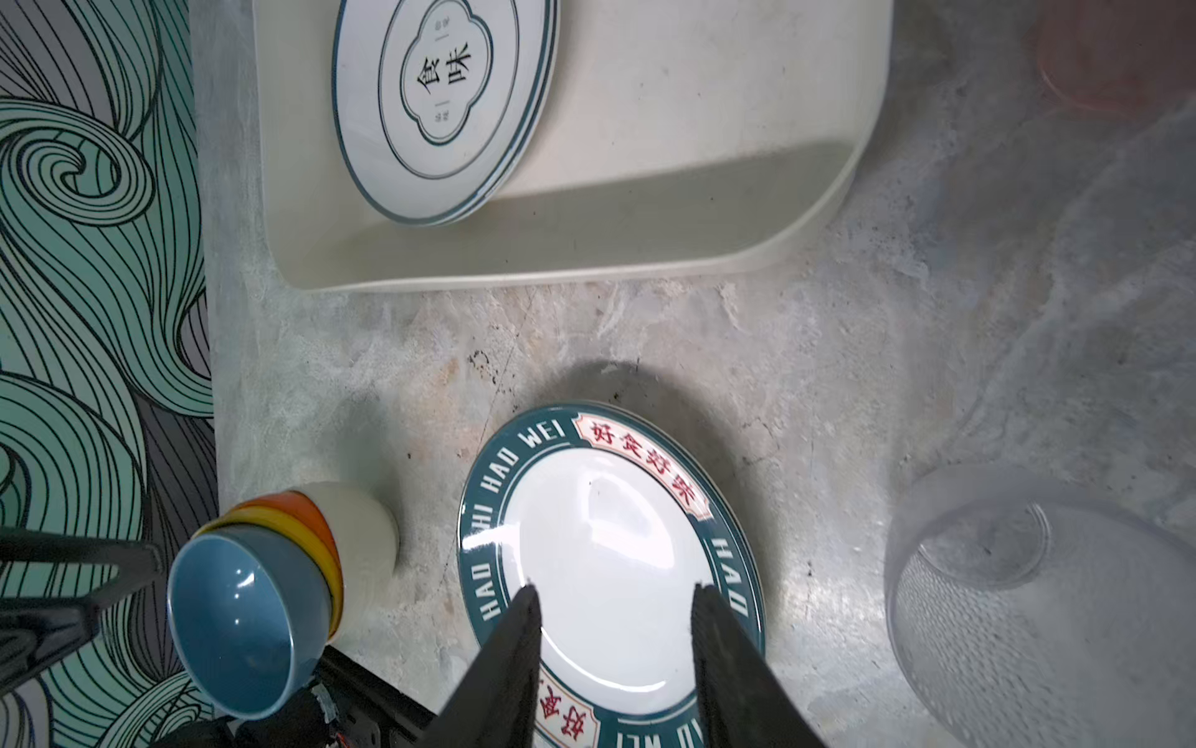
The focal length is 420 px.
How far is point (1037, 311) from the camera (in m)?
0.16
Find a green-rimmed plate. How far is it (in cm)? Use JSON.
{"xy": [595, 515], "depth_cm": 25.9}
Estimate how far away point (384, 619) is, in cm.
38.4
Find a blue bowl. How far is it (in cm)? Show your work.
Position in the image: (246, 588)
Edge pixels: (182, 547), (308, 679)
Size in the image = sqrt((308 - 182)**2 + (679 - 547)**2) = 182 px
True size ~ 11.7 cm
Depth = focal length * true size / size in the image = 420 * 11.7 / 182 = 27.0 cm
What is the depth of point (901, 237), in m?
0.18
